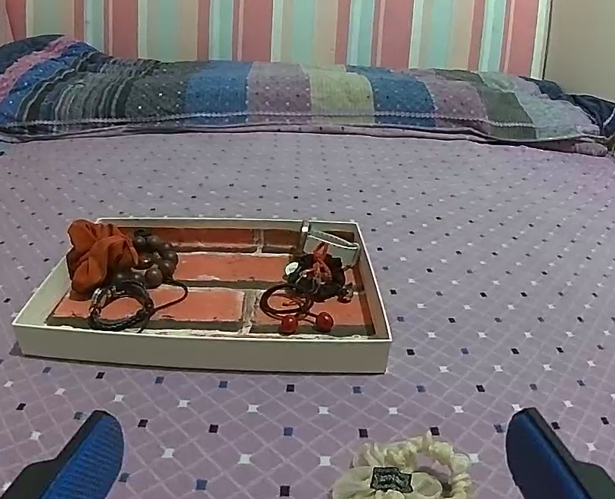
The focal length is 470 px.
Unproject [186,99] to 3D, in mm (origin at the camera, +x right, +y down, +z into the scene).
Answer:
(-314, -396, 1154)

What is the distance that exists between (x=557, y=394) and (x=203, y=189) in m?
0.599

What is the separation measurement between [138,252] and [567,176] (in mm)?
930

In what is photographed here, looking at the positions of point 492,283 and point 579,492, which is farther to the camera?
point 492,283

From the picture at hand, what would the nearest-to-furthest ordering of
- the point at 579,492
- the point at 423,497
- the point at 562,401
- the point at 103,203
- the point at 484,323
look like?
1. the point at 579,492
2. the point at 423,497
3. the point at 562,401
4. the point at 484,323
5. the point at 103,203

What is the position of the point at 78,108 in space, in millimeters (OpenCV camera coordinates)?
(-629, -398, 1142)

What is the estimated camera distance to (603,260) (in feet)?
1.940

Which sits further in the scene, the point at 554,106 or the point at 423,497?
the point at 554,106

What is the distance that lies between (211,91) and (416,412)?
40.96 inches

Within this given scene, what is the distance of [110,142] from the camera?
1.081 meters

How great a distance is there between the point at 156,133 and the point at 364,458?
1067mm

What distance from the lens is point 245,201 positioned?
704 millimetres

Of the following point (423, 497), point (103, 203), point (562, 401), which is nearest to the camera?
point (423, 497)

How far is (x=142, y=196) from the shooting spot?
72.1 centimetres

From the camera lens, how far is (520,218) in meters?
0.711

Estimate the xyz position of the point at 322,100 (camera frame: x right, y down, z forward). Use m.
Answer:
(0.039, -0.385, 1.170)

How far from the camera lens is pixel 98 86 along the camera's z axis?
1196 millimetres

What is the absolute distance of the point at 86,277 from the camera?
0.446m

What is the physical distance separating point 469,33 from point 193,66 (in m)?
1.070

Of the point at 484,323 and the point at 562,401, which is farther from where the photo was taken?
the point at 484,323

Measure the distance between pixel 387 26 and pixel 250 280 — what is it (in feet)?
4.950

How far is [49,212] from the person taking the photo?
0.672m

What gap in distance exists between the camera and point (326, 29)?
1663 mm
